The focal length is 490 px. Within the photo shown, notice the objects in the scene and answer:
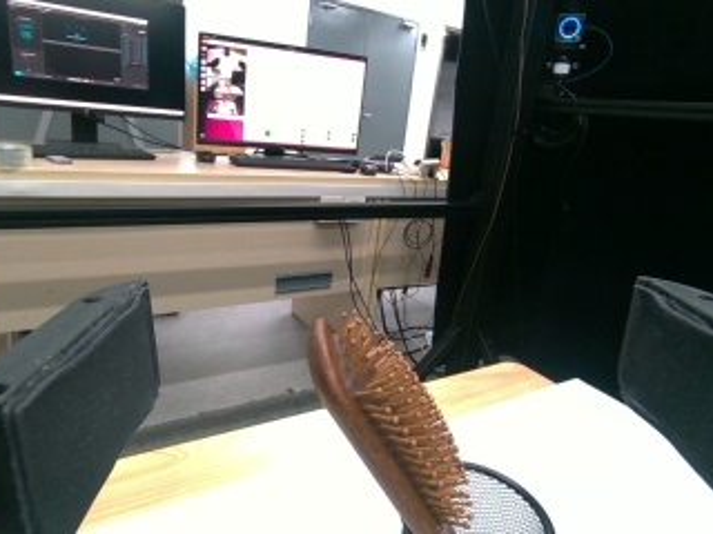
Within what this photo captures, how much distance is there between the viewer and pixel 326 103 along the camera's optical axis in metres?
1.79

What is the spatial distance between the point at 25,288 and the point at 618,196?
1.60m

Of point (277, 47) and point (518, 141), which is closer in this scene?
point (518, 141)

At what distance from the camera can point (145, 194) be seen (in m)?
1.22

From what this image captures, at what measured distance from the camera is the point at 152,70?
1537mm

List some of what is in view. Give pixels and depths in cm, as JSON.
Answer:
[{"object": "cup", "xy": [504, 508], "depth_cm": 30.6}, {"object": "brush", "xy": [388, 428], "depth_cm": 21.3}, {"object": "wooden desk", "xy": [199, 256], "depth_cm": 142.0}]

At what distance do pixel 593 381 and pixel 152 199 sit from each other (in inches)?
54.18

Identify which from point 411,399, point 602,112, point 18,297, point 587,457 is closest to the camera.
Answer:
point 411,399

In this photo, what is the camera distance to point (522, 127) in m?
1.42

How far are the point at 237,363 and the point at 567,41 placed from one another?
1.49 m

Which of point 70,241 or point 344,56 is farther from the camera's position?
point 344,56

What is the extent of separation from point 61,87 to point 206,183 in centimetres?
58.8

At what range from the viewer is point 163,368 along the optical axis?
1.69m

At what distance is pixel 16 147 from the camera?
1093 millimetres

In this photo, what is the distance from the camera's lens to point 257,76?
1.65 m

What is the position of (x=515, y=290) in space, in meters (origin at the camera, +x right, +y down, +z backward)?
(0.506, 0.075, -1.561)

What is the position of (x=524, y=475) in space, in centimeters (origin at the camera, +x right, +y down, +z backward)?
(16.2, 20.2, -47.2)

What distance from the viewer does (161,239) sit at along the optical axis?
1340 mm
